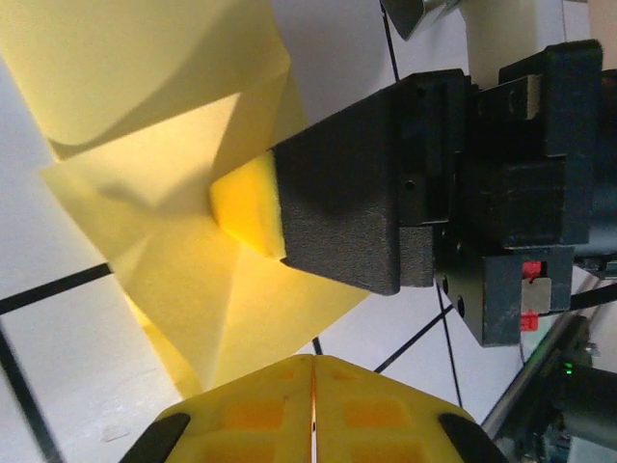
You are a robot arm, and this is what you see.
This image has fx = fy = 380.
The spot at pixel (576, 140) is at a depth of 7.8 centimetres.
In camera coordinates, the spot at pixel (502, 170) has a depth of 8.2 centimetres.
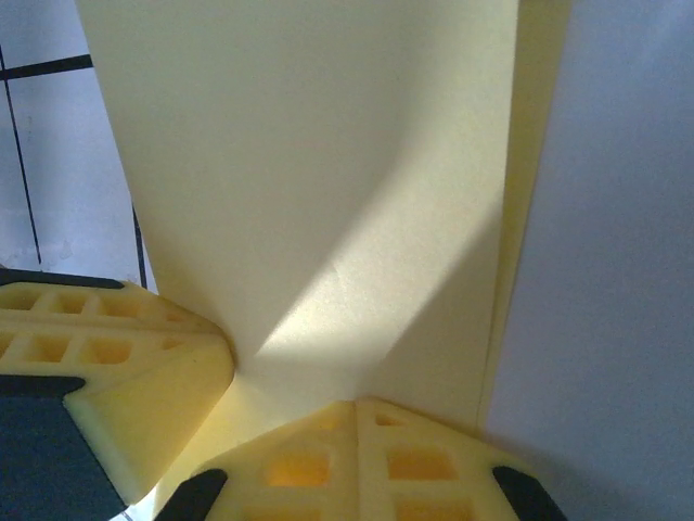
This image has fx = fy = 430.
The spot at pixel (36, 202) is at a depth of 19.0 centimetres.
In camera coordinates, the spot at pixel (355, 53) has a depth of 7.4 centimetres.
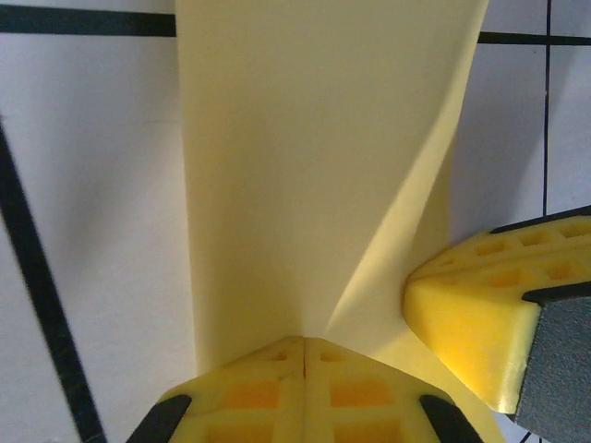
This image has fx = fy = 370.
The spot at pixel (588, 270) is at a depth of 8.6 centimetres.
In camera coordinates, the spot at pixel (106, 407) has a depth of 6.9 centimetres.
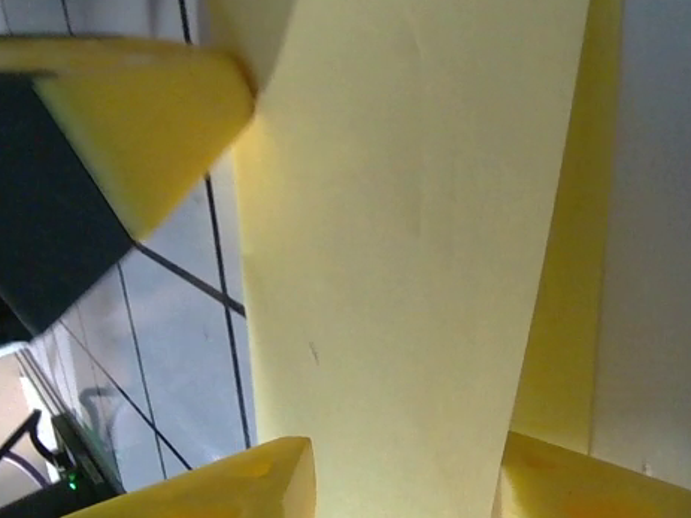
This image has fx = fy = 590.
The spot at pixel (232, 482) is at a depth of 7.6 centimetres.
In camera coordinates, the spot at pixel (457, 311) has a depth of 10.0 centimetres.
